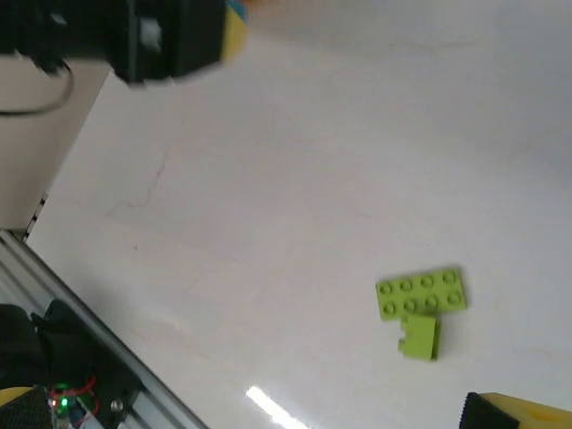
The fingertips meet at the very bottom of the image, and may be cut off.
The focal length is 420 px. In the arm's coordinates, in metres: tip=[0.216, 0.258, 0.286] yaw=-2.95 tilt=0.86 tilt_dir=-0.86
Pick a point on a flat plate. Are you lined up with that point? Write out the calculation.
Flat plate: at (422, 294)
Where the gripper would land if lowered vertically: (431, 379)
Offset right in the image: about 0.001 m
Offset up in the image: about 0.063 m
Image right, in the arm's axes = (cos(yaw), sin(yaw)) = (cos(-2.95), sin(-2.95)) = (-0.982, -0.190)
Image up, in the arm's axes = (-sin(yaw), cos(yaw)) = (0.190, -0.982)
Move = offset right * image right + offset up * image up = 0.001 * (-0.982, -0.190) + 0.063 * (0.190, -0.982) = (0.011, -0.062) m
Goal = tip + move = (0.216, 0.258) + (0.011, -0.062) = (0.227, 0.196) m
Distance to move = sqrt(0.011^2 + (-0.062)^2) = 0.063 m
Lined up (within 0.02 m)? 0.063 >= 0.02, so no
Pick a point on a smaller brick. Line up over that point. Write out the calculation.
Smaller brick: at (421, 337)
Where the gripper would land if lowered vertically: (431, 379)
Offset right in the image: about 0.000 m
Offset up in the image: about 0.028 m
Image right, in the arm's axes = (cos(yaw), sin(yaw)) = (cos(-2.95), sin(-2.95)) = (-0.982, -0.190)
Image up, in the arm's axes = (-sin(yaw), cos(yaw)) = (0.190, -0.982)
Move = offset right * image right + offset up * image up = 0.000 * (-0.982, -0.190) + 0.028 * (0.190, -0.982) = (0.005, -0.027) m
Goal = tip + move = (0.216, 0.258) + (0.005, -0.027) = (0.221, 0.231) m
Distance to move = sqrt(0.005^2 + (-0.027)^2) = 0.027 m
Already lined up (within 0.02 m)? 0.027 >= 0.02, so no
